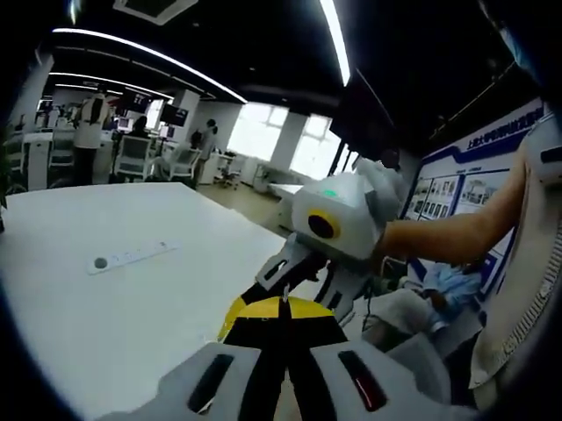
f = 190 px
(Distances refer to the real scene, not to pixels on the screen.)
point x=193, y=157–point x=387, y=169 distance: 317.6cm.
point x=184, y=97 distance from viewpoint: 480.0cm.
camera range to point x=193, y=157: 274.2cm.
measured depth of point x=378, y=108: 80.6cm.
